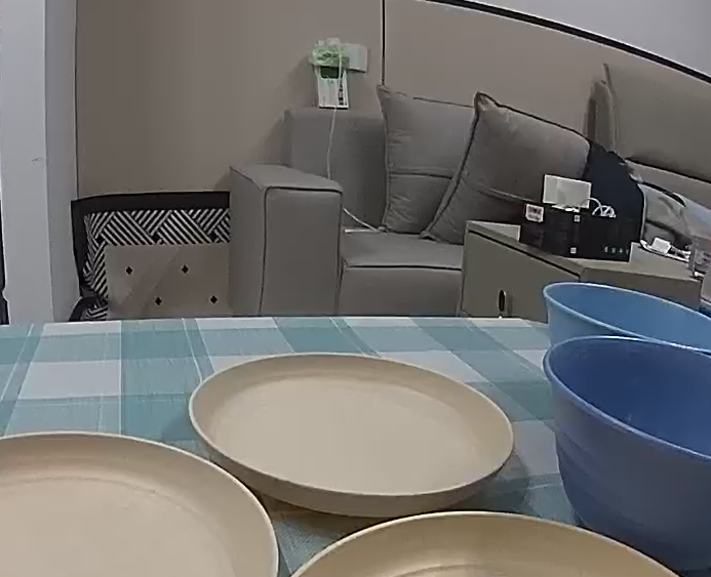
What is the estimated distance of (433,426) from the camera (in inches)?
16.17

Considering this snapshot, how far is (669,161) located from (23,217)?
7.839 feet

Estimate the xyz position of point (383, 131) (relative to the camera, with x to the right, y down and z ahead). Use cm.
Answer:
(10.7, -51.4, 203.2)

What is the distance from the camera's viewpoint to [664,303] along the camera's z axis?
516 millimetres

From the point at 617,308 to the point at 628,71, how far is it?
7.190 feet

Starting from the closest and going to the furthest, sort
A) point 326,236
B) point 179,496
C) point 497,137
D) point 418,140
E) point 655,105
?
point 179,496, point 326,236, point 497,137, point 418,140, point 655,105

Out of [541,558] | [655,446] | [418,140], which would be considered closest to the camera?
[655,446]

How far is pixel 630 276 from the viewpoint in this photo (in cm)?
94.6

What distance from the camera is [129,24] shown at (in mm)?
1885

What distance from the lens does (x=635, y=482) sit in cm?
25.0

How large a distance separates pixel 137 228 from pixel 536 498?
6.265 ft

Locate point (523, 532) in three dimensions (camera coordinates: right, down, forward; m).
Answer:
(0.081, 0.105, 0.266)

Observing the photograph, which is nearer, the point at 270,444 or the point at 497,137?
the point at 270,444

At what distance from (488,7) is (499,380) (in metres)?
2.077

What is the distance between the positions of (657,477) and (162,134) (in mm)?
2010

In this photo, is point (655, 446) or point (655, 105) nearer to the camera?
point (655, 446)

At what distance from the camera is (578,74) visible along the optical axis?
7.712 feet

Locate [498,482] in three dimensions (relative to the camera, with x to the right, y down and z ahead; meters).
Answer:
(0.089, 0.111, 0.360)

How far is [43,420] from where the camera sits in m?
0.369

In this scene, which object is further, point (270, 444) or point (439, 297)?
point (439, 297)

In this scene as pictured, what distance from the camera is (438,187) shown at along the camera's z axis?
6.329 feet

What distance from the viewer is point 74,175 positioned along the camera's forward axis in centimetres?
189.6

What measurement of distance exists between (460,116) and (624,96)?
2.826 feet
